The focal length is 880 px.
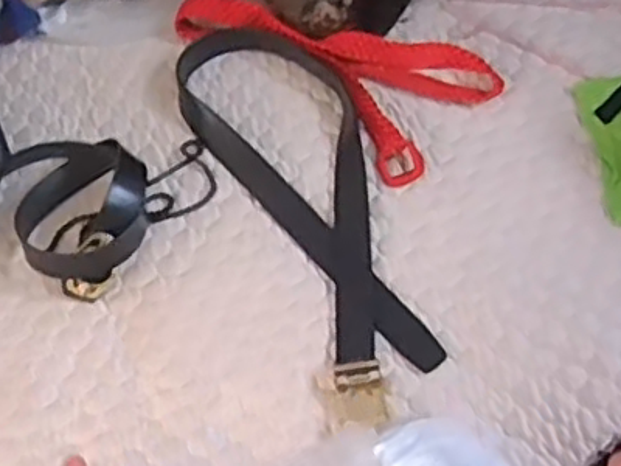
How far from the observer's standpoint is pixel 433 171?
0.822 meters

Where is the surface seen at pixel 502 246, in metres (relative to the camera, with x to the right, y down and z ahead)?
(0.171, 0.012, 0.783)

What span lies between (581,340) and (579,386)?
0.129ft

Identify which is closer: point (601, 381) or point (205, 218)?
point (601, 381)

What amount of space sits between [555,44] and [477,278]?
0.282 m

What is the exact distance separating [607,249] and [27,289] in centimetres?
51.6

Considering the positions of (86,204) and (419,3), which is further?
(419,3)

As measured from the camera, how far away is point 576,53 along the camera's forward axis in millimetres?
880

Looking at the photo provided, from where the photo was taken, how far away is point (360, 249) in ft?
2.578

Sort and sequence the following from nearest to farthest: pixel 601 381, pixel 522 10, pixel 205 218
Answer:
1. pixel 601 381
2. pixel 205 218
3. pixel 522 10

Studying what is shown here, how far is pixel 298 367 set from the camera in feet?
2.425

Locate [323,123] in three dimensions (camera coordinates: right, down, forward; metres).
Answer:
(0.013, -0.107, 0.860)

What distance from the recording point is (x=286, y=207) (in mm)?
814

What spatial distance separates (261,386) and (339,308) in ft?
0.308

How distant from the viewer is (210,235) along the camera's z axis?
2.652 feet

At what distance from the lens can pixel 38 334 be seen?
2.524ft

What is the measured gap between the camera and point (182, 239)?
31.75 inches

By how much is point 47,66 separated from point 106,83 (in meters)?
0.071

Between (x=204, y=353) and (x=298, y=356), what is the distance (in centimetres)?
8.2

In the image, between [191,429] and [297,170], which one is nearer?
[191,429]

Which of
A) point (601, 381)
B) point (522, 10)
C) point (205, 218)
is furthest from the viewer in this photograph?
point (522, 10)

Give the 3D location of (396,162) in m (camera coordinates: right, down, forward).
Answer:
(0.081, -0.066, 0.826)

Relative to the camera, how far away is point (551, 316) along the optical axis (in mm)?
737
